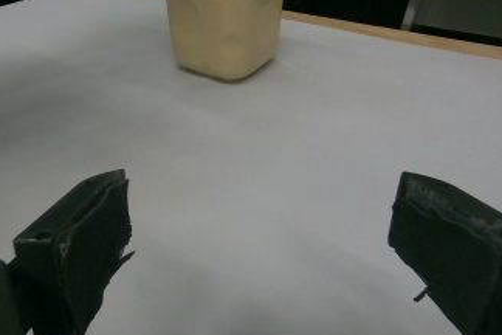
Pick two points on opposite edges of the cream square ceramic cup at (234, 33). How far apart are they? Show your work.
Real span ≈ 9.6 cm
Edges: (171, 33), (278, 33)
Span in the image = 278 - 171 = 107 px
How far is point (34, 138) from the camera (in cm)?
24.7
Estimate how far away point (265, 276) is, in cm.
15.8
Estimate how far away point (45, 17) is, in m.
0.458
